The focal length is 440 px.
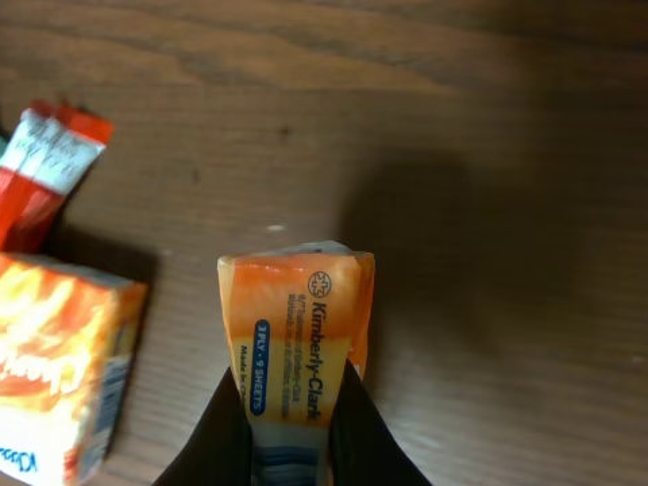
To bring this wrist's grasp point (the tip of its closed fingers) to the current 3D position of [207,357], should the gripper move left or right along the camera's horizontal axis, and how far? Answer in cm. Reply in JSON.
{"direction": "left", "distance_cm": 3.4}

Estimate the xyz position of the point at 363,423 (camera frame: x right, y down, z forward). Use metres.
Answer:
(0.006, 0.026, 0.065)

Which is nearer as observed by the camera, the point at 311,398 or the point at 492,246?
the point at 311,398

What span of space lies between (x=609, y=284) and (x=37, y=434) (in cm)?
18.9

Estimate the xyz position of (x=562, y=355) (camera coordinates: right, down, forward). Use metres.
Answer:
(0.072, 0.034, 0.140)

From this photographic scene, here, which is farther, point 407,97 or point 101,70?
point 101,70

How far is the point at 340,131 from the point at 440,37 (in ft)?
0.150

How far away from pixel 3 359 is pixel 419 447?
0.144 metres

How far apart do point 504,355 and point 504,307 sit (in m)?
0.015

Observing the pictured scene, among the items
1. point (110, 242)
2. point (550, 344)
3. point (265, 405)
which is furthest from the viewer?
point (110, 242)

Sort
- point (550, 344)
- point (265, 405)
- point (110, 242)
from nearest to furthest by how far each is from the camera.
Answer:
point (265, 405) < point (550, 344) < point (110, 242)

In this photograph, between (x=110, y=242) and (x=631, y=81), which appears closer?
(x=631, y=81)

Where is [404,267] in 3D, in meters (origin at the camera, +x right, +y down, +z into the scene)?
(0.026, 0.008, 0.149)

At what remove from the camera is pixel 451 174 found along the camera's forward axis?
5.86 inches

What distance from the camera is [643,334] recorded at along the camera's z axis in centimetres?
13.7

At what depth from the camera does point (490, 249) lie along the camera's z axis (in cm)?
14.5

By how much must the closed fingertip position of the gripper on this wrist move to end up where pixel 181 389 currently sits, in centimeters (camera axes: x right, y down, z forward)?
(-4.4, 2.1, 6.5)

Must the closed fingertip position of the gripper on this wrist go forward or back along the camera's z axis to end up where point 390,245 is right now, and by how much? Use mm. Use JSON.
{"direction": "forward", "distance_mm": 56}

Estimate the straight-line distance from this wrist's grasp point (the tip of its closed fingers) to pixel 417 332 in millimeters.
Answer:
66

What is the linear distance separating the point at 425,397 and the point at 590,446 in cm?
4.8

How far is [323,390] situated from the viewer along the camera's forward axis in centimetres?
6.8

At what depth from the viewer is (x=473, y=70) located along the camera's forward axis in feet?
0.492

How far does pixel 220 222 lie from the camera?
6.36 inches

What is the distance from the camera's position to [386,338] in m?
0.149

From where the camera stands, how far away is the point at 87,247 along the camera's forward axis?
6.72 inches

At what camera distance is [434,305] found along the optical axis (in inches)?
5.79

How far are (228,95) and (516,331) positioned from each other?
13.0cm
